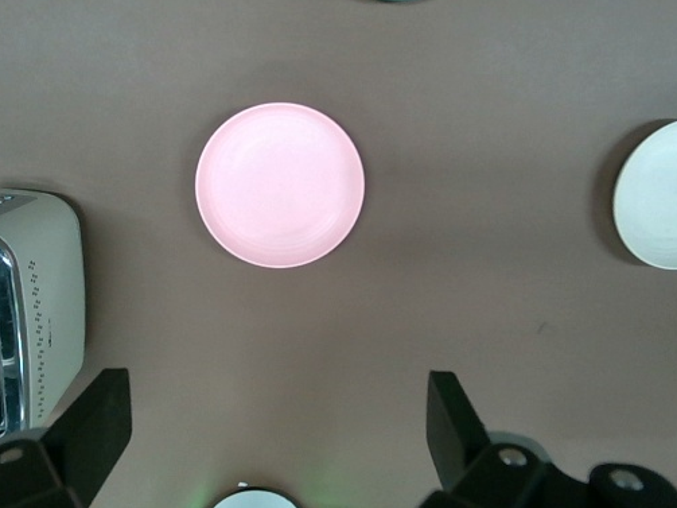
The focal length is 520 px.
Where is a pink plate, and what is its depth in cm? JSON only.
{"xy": [277, 173], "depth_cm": 63.6}
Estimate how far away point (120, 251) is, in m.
0.65
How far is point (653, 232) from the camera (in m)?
0.68
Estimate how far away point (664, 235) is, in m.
0.68
